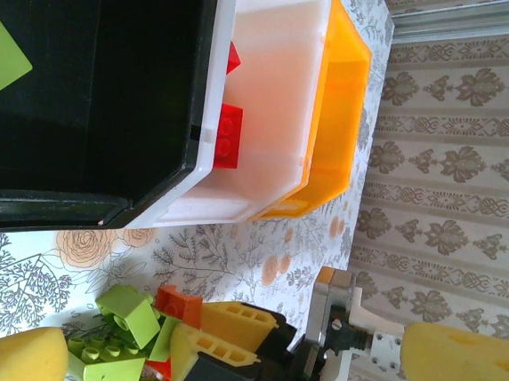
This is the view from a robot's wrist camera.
**So, the orange bin seen at (345, 66) or the orange block seen at (180, 305), which would you say is closer to the gripper's fingertips?**
The orange block.

**is the black plastic bin seen at (91, 137) on the left or right of the robot's hand in this shot?**
Left.

**Is advancing the gripper 300 mm too little to take its fingertips up to the black plastic bin seen at (91, 137)? Answer yes or no.**
No.

**If the black plastic bin seen at (91, 137) is your reference, is the orange bin seen at (345, 66) up or down in this image?**
Up.

